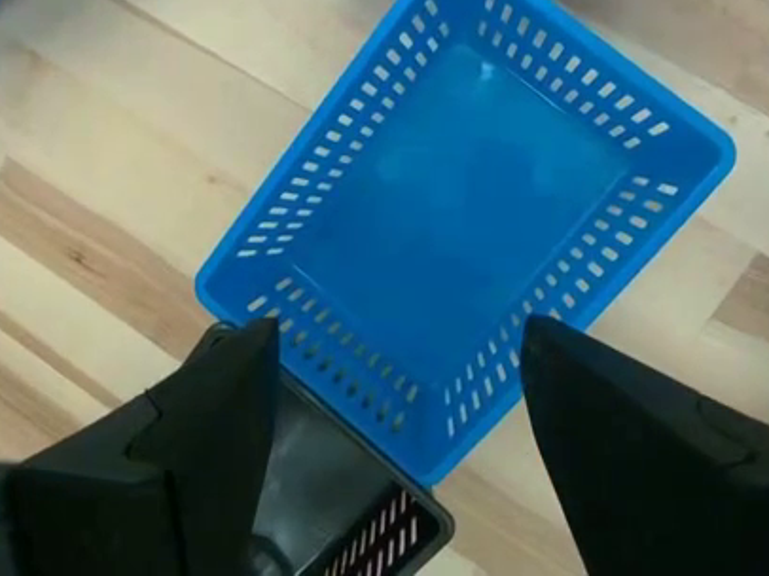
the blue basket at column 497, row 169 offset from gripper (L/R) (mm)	52 right
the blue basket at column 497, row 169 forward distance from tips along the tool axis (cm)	15.2
